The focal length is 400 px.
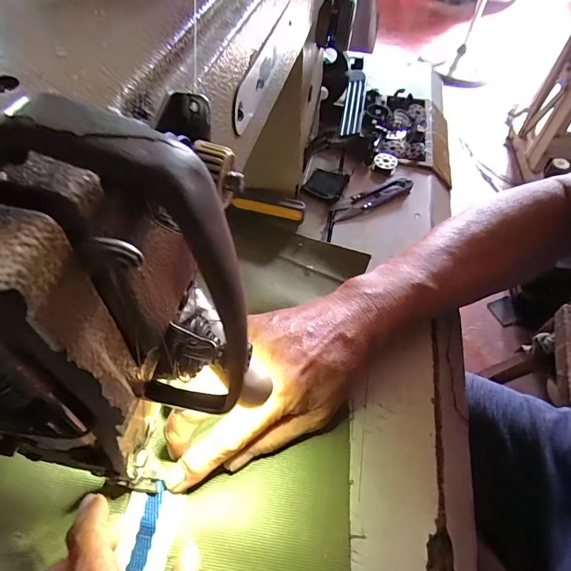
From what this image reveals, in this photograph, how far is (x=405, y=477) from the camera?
250mm

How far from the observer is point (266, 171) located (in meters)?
0.375

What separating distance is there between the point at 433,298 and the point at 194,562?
8.56 inches

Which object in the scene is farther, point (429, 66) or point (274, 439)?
point (429, 66)

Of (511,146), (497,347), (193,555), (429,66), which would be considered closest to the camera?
(193,555)

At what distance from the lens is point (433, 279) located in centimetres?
28.3

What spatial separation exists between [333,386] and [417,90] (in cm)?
262.3

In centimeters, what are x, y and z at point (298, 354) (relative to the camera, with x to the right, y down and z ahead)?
(0.7, 4.0, 23.1)

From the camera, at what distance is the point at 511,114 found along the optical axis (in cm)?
210.2

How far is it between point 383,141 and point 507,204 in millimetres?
180

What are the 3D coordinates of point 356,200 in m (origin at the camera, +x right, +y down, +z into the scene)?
(0.071, -0.085, 0.400)

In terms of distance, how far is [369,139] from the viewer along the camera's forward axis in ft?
1.429

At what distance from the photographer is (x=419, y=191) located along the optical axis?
0.411 m

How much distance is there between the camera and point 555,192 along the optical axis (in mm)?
321

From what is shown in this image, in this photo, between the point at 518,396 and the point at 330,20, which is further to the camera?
the point at 518,396

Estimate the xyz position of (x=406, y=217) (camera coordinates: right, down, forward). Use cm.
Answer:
(11.9, -6.7, 39.5)

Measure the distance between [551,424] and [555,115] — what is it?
155.0cm

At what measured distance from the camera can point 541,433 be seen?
0.426 m

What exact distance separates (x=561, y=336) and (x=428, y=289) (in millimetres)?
558

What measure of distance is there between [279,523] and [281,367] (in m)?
0.090

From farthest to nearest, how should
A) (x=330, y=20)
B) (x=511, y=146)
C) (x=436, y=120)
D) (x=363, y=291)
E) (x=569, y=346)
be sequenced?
1. (x=511, y=146)
2. (x=569, y=346)
3. (x=436, y=120)
4. (x=330, y=20)
5. (x=363, y=291)

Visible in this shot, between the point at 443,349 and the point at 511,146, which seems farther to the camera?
the point at 511,146

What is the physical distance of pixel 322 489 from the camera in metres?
0.241
